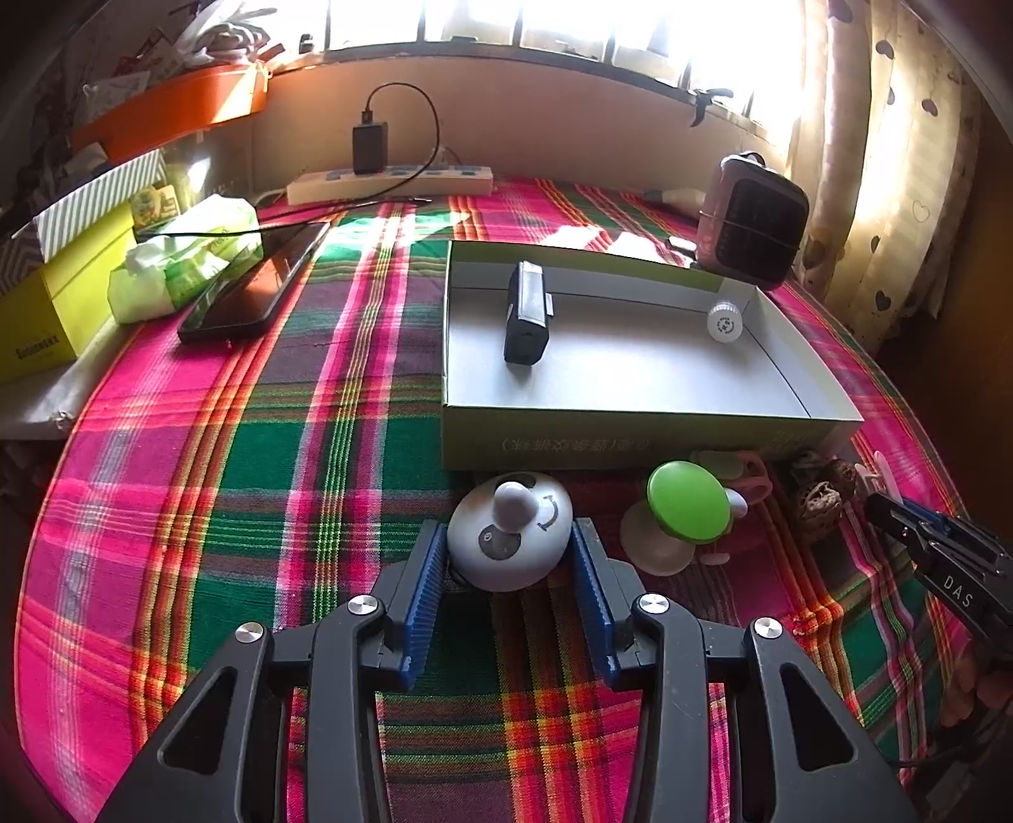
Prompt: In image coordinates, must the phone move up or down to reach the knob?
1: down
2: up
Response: 1: down

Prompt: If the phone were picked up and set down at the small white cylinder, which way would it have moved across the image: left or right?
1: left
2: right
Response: 2: right

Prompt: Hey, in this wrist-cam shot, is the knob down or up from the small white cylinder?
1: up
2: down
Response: 2: down

